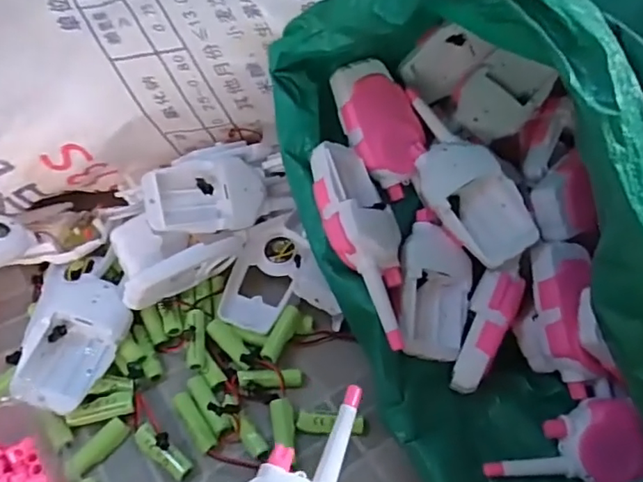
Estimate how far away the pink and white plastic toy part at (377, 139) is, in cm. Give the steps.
Edges: (340, 68), (402, 197)
True size ≈ 12.5 cm
Size in the image = √((402 − 340)² + (197 − 68)²) = 143 px
Focal length ≈ 540 px
Depth = focal length × true size / size in the image = 540 × 12.5 / 143 = 47.2 cm
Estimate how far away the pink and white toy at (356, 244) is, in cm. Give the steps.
Edges: (324, 141), (398, 350)
True size ≈ 17.0 cm
Size in the image = √((398 − 324)² + (350 − 141)²) = 222 px
Depth = focal length × true size / size in the image = 540 × 17.0 / 222 = 41.4 cm
